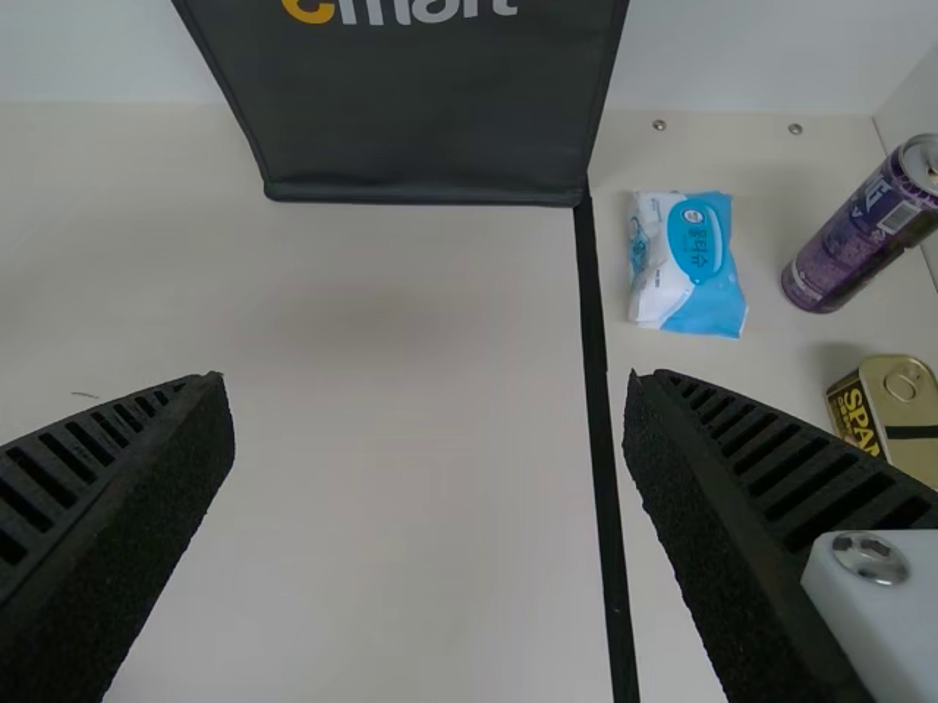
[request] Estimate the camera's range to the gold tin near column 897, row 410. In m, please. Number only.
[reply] 0.413
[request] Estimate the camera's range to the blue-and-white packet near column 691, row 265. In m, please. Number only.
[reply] 0.449
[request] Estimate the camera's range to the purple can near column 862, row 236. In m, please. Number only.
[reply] 0.412
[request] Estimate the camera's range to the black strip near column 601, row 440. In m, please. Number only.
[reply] 0.447
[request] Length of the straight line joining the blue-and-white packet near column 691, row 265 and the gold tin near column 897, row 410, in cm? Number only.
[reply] 18.0
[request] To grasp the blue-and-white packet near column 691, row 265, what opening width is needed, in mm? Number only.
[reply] 88
